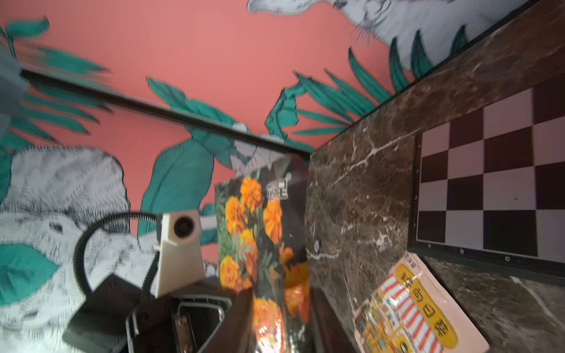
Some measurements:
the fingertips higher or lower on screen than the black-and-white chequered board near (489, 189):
lower
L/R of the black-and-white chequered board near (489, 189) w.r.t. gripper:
right
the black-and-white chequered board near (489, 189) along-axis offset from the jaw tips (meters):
0.092
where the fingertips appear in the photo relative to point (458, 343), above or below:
above
